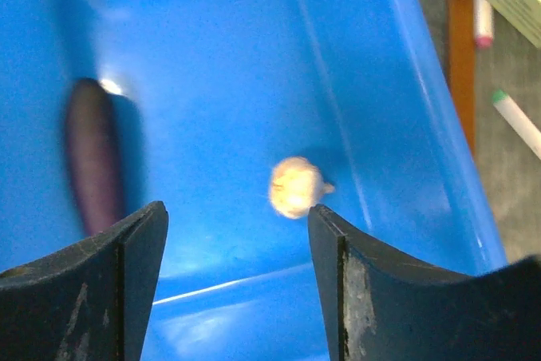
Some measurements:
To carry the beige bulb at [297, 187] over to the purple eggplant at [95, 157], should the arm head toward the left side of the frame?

Yes

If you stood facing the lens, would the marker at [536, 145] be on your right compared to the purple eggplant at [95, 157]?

No

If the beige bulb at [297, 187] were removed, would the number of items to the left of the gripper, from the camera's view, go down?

No

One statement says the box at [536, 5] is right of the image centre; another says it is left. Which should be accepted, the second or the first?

The first

